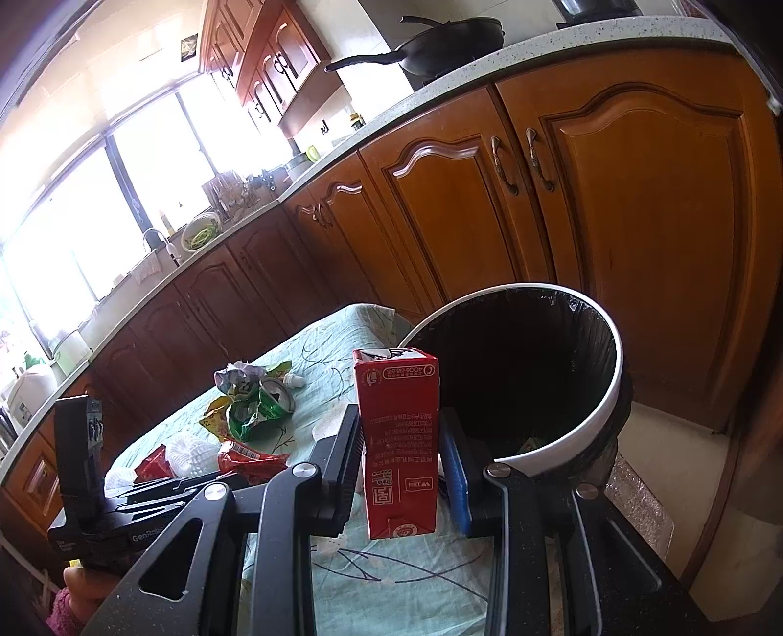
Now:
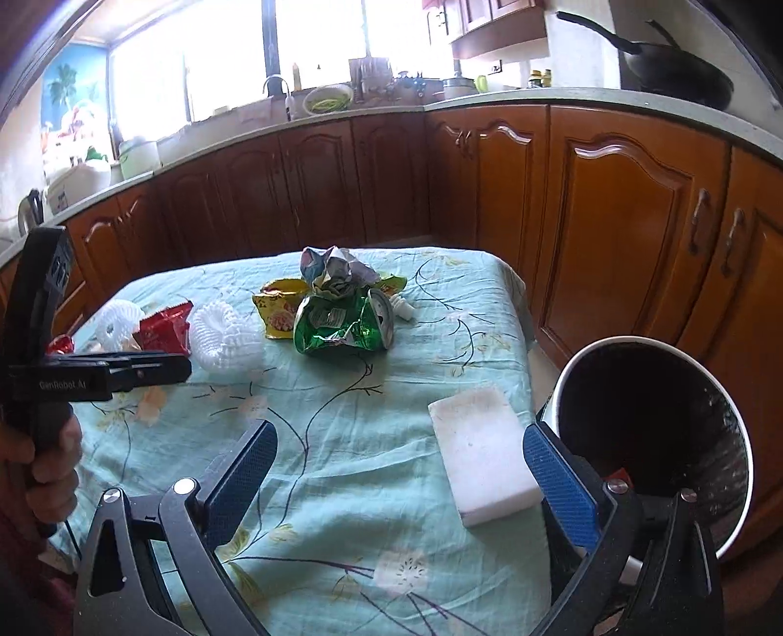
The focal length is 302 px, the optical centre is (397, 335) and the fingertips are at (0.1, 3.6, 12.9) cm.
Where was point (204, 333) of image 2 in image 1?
[178, 458]
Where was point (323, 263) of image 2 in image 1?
[227, 378]
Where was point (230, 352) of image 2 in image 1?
[197, 460]
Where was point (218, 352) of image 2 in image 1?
[190, 463]
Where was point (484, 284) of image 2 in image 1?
[345, 332]
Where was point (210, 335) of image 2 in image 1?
[181, 457]
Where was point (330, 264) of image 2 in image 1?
[230, 377]
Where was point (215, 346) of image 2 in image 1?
[186, 461]
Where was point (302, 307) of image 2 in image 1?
[228, 412]
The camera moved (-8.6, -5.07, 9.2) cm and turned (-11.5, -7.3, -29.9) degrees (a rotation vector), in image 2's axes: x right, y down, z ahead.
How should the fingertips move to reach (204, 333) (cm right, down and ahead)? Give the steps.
In image 1: (178, 458)
Lens distortion: large, but it has little effect on this depth
Corrected for the turn = (178, 458) rotated by (11.5, 7.3, 29.9) degrees = (221, 286)
Disparity in y = 286 − 333 = -47 px
Pixels from centre = 286 − 335 = -49 px
Depth = (focal length × move down − pixels from centre × move ahead) ÷ disparity = (302 × (-5.07) − (-49) × 9.2) ÷ (-47) = (-1531.14 − (-450.8)) ÷ (-47) = -1080.34 ÷ (-47) = 23.0 cm
Right of the camera ≈ -17.2 cm
Down from the camera ≈ -0.1 cm
Offset = (right, down, depth) − fingertips = (-17.2, -0.1, 23.0) − (0.1, 3.6, 12.9) = (-17.3, -3.7, 10.1) cm
Between the fingers? no
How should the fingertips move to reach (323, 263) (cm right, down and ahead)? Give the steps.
In image 1: (227, 378)
Lens distortion: too large to triangulate
Depth ≈ 27.1 cm
Right of the camera ≈ -7.0 cm
Down from the camera ≈ -6.7 cm
Offset = (right, down, depth) − fingertips = (-7.0, -6.7, 27.1) − (0.1, 3.6, 12.9) = (-7.1, -10.3, 14.2) cm
Between the fingers? no
